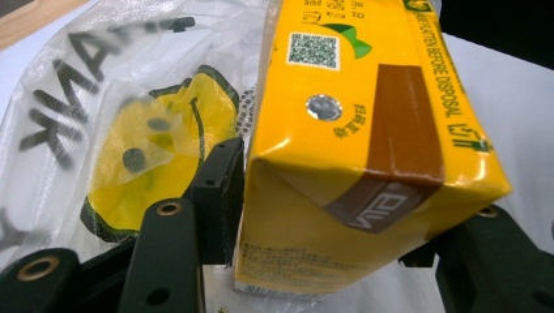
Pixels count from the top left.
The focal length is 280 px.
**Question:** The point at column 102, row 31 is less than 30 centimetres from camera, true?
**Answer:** yes

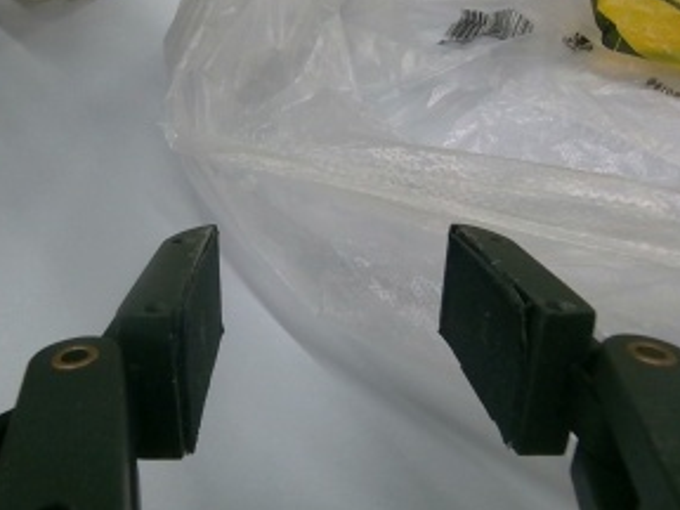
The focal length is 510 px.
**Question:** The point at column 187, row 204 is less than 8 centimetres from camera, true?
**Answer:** no

